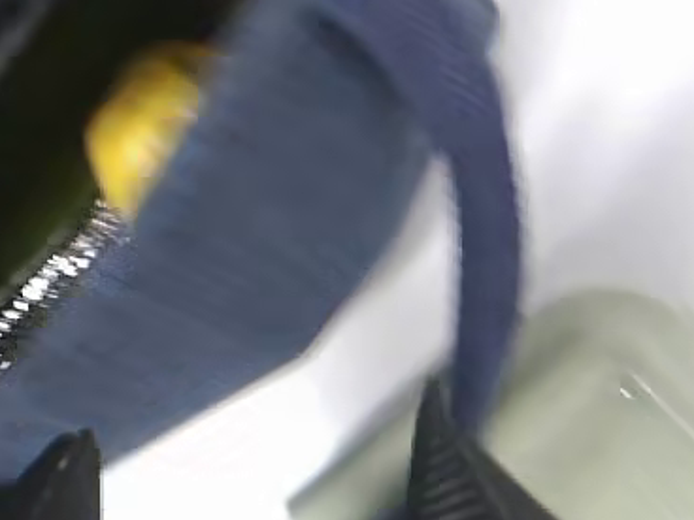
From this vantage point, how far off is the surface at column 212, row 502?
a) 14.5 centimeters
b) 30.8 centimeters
b
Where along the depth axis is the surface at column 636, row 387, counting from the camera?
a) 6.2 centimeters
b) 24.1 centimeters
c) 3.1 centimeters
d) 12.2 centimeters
b
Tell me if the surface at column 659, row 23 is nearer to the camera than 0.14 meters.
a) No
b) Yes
a
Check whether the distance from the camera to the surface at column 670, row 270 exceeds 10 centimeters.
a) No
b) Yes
b
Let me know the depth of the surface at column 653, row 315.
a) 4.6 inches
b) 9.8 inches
b
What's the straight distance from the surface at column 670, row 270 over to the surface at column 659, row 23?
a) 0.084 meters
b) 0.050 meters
a
